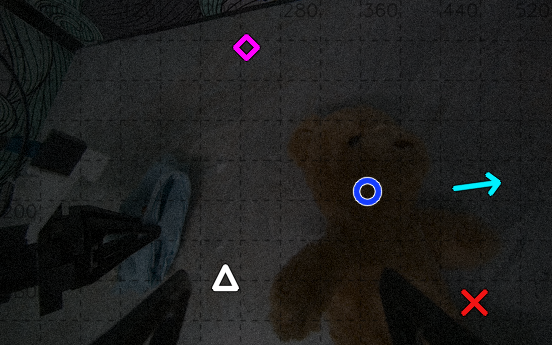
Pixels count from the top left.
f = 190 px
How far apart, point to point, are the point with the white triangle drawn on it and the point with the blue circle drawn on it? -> Straight line: 21.5 centimeters.
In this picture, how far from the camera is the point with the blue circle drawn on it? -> The camera is 15.6 centimeters from the point with the blue circle drawn on it.
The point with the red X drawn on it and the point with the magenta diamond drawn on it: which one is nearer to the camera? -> The point with the red X drawn on it is in front.
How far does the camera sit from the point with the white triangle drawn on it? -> About 26.1 centimeters from the camera.
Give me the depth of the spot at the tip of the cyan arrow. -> It's roughly 20.7 centimeters from the lens.
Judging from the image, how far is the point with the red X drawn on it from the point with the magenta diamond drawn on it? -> Estimated: 46.0 centimeters.
